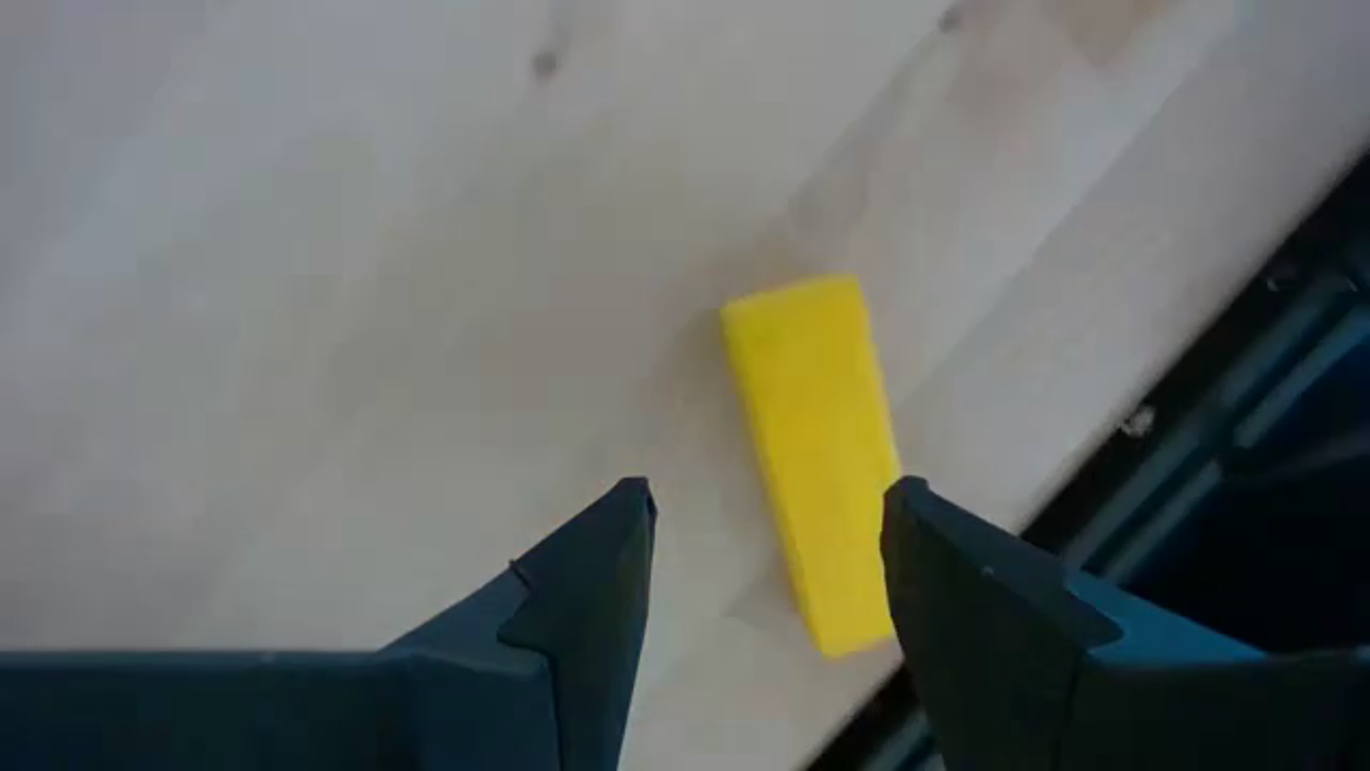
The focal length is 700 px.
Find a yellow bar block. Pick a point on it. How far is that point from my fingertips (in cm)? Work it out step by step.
Where the fingertips would meet: at (754, 514), depth ≈ 11.0 cm
Yellow bar block: at (797, 328), depth ≈ 13.1 cm
Ahead = object depth - fingertip depth = 13.1 - 11.0 = 2.1 cm
Right of the fingertips ≈ 1.0 cm
Down from the fingertips ≈ -3.1 cm
Total distance = √(ahead² + right² + down²) = √(2.1² + 1.0² + (-3.1)²) = 3.9 cm
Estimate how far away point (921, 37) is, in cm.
13.6
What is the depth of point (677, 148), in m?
0.132
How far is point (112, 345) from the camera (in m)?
0.122
